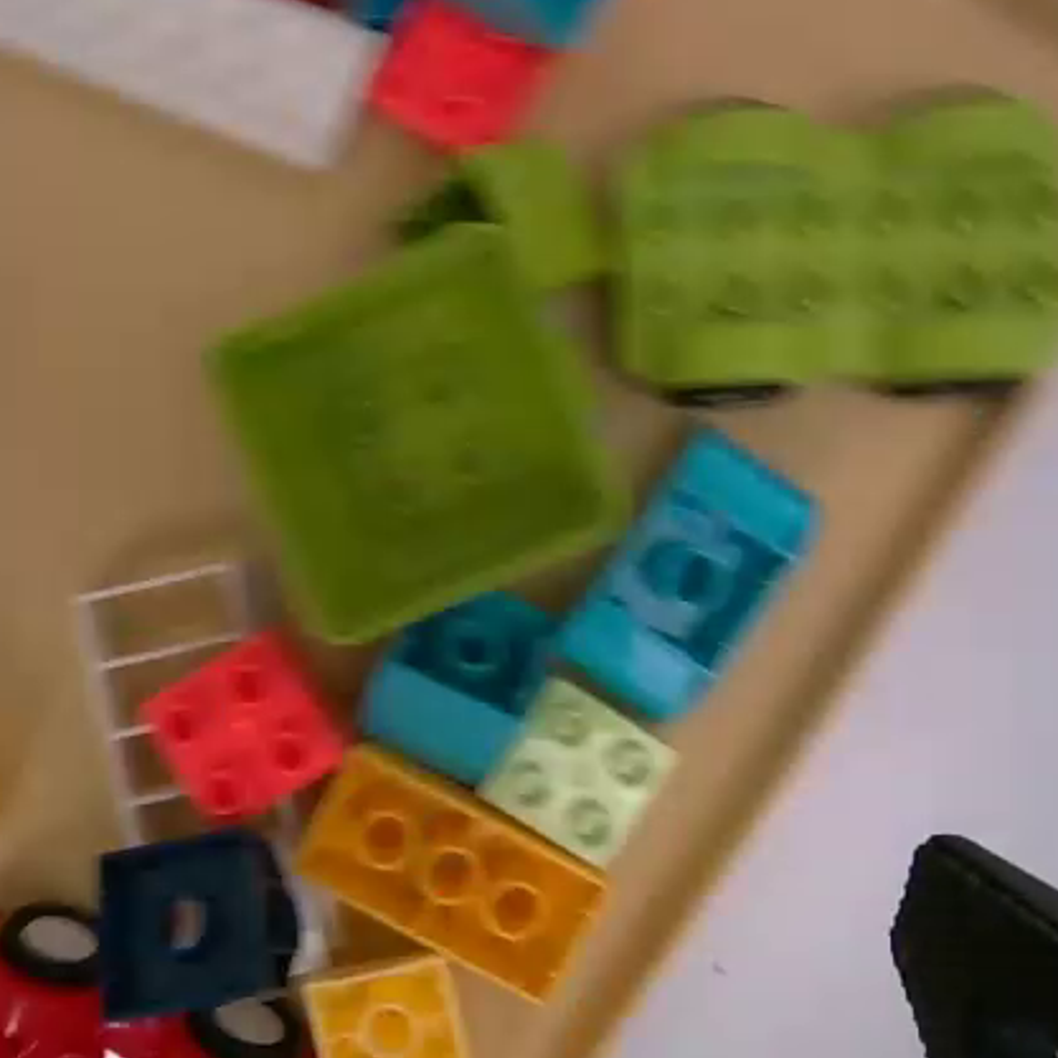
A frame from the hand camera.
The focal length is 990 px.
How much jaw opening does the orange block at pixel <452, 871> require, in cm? about 3.6 centimetres
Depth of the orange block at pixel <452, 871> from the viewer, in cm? about 22.0 centimetres
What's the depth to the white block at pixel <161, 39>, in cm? about 22.1 centimetres
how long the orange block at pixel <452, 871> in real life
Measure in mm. about 64 millimetres
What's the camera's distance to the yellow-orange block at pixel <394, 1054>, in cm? about 22.3 centimetres
